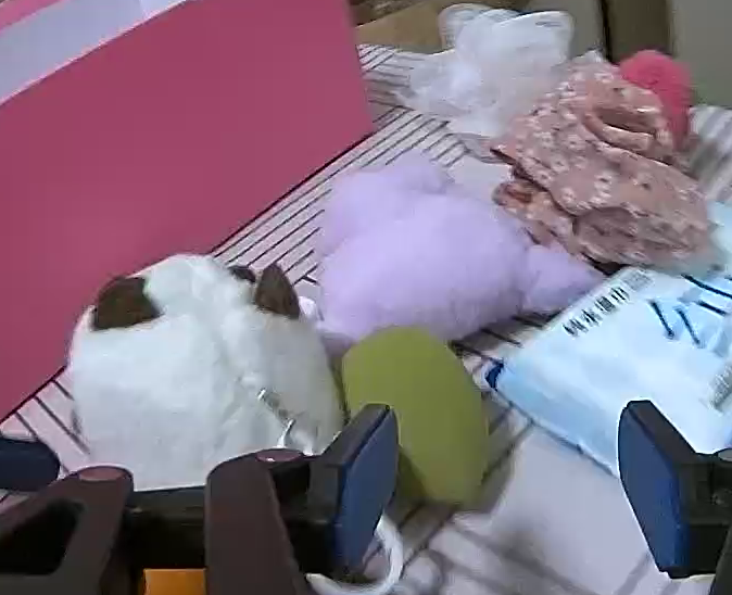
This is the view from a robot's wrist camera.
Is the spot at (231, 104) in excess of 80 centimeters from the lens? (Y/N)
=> N
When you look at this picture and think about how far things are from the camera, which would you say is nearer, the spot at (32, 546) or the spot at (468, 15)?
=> the spot at (32, 546)
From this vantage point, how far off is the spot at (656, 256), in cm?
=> approx. 25.5 centimeters
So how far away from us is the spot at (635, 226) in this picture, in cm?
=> approx. 24.6 centimeters
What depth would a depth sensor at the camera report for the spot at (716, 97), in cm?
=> approx. 106.9 centimeters
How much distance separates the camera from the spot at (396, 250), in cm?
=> approx. 27.2 centimeters
